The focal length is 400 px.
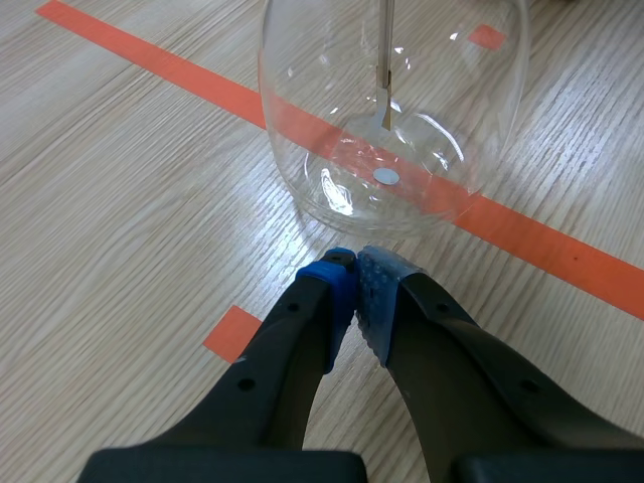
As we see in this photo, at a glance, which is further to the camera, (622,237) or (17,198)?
(17,198)

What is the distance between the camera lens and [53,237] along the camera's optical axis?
0.638 feet

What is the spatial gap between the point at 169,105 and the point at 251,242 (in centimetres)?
11.4

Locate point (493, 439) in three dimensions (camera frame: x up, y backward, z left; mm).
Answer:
(-32, -66, -28)

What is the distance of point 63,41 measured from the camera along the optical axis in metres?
0.284

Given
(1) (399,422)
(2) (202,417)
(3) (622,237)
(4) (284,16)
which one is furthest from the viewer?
(4) (284,16)

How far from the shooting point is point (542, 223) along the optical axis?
163 mm

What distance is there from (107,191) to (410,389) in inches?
7.19

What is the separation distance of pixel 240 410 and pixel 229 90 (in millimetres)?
211

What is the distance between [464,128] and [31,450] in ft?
0.747

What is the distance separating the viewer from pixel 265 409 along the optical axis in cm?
6.2

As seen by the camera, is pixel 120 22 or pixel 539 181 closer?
pixel 539 181

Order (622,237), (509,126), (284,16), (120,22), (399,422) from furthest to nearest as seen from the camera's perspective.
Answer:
(120,22)
(284,16)
(509,126)
(622,237)
(399,422)

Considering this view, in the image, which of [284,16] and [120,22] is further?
[120,22]

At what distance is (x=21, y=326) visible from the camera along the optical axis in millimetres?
172

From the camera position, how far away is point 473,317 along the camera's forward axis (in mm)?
148

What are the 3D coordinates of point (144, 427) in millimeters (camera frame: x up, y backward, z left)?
(-65, -144, 67)

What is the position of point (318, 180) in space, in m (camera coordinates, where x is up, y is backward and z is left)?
(0.033, -0.189, 0.003)

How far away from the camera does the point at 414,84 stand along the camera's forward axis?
0.700ft

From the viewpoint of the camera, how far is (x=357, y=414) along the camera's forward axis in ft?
0.450

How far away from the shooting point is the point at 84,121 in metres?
0.235

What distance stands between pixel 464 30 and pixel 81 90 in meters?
0.241

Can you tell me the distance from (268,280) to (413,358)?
8.5 centimetres
